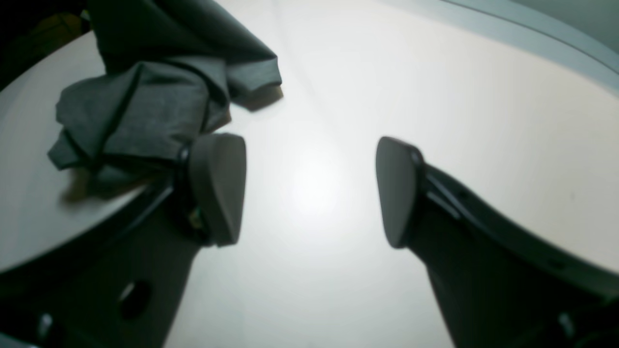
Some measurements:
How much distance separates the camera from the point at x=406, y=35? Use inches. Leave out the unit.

16.0

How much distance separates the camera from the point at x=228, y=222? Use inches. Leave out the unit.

3.3

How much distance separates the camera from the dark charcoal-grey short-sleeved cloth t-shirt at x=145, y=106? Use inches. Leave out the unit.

10.4

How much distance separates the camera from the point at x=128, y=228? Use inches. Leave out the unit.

2.4

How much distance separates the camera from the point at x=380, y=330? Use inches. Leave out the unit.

7.7

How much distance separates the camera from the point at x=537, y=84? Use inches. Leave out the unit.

13.1

